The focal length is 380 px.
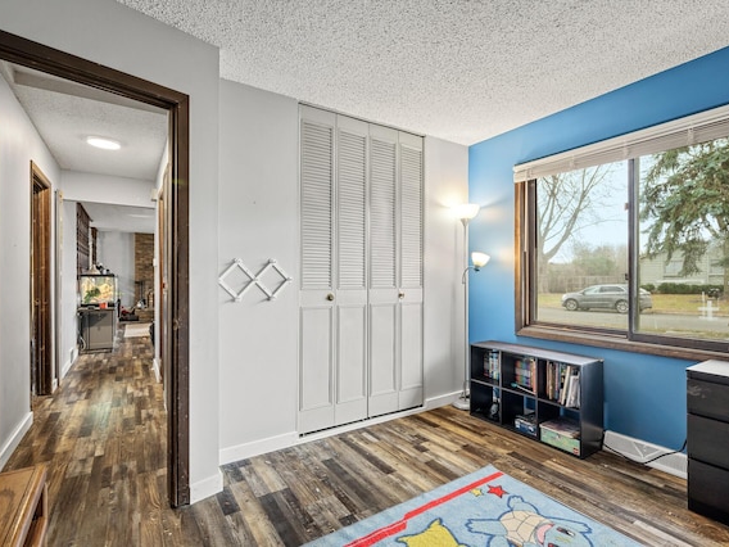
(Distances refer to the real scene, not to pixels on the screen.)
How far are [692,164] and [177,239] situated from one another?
323 cm

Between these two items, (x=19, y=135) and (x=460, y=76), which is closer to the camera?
(x=460, y=76)

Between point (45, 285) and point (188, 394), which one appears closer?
point (188, 394)

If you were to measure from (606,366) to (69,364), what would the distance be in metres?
6.21

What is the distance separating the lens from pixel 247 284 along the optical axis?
2.68 meters

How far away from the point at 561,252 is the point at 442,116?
154 centimetres

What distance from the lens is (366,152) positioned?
10.8 feet

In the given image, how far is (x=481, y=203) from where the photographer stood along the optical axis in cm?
382

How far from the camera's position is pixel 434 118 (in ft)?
10.7

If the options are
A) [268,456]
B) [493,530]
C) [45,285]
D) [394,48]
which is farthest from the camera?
[45,285]

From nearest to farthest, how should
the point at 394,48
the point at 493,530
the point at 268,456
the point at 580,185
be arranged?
the point at 493,530, the point at 394,48, the point at 268,456, the point at 580,185

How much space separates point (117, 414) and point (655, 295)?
4.49 meters

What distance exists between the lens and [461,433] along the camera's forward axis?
3.09 metres

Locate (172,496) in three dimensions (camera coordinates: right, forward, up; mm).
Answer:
(-1049, 2078, -1215)

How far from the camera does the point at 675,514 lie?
2.05m

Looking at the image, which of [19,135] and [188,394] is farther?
[19,135]

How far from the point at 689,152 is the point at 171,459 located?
12.1 ft

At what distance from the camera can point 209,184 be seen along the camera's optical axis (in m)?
2.19

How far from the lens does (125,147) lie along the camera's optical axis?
13.4 feet

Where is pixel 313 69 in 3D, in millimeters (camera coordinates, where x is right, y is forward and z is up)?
(-332, 2492, 1324)

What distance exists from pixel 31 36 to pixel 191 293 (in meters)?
1.32

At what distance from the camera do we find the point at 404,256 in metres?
3.54

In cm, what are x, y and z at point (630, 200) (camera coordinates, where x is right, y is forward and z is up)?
(193, 282, 53)
